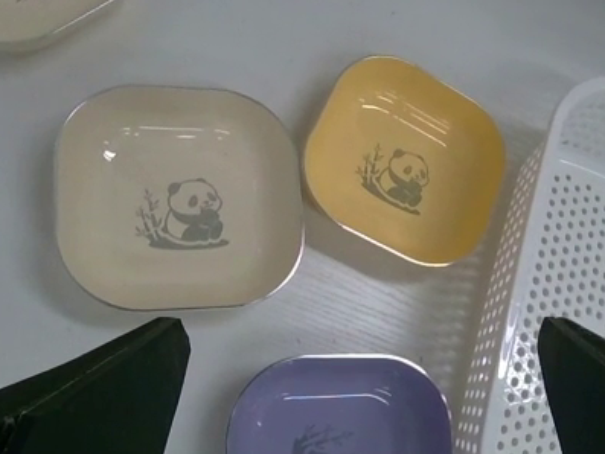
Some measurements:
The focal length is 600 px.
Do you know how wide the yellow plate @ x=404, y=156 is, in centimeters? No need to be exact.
I'd estimate 14 centimeters.
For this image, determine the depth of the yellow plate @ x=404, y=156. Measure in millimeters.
Around 459 millimeters.
